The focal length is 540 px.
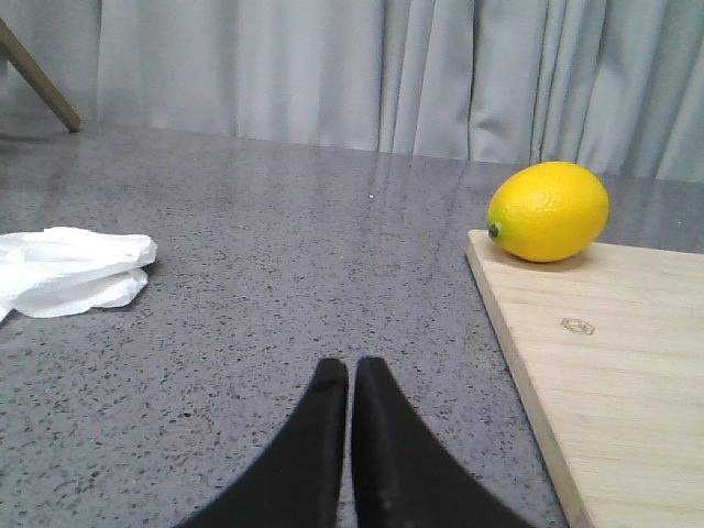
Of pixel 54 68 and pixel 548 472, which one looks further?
pixel 54 68

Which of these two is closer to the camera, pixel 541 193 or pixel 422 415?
pixel 422 415

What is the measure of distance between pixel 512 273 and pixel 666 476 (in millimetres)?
172

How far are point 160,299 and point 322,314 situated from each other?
0.324 feet

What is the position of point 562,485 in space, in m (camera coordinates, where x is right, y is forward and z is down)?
(0.082, 0.213, 0.095)

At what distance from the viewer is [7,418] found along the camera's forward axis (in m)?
0.230

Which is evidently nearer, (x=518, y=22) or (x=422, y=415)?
(x=422, y=415)

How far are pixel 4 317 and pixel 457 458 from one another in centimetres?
24.5

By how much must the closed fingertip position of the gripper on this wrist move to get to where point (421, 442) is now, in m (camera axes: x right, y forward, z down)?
(0.011, -0.036, -0.003)

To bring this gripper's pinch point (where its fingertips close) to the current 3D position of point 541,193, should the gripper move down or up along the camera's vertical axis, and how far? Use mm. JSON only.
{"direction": "up", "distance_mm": 65}

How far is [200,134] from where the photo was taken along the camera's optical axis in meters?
0.740

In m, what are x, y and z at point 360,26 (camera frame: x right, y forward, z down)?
(0.009, 0.693, -0.274)

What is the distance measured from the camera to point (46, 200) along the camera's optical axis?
0.462 metres

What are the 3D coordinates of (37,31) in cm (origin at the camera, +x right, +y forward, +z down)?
(-40.6, 70.5, -27.1)

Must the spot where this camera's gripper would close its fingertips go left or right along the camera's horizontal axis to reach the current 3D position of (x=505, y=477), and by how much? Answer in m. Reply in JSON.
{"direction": "right", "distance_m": 0.063}

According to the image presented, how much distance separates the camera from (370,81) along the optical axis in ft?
2.368

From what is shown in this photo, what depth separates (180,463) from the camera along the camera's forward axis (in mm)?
217

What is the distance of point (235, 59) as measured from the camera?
73.5 cm

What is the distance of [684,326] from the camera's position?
32.2cm

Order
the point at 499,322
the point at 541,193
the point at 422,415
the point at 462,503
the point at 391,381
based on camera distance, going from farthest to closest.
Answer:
the point at 541,193
the point at 499,322
the point at 422,415
the point at 391,381
the point at 462,503

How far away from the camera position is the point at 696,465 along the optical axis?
214 millimetres

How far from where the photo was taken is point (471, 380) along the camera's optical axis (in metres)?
0.284

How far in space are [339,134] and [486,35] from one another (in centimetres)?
23.1

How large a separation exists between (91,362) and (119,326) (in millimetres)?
33

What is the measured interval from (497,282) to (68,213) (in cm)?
33.9

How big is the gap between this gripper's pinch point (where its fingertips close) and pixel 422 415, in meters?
0.151

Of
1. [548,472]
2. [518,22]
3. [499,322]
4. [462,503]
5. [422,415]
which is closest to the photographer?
[462,503]
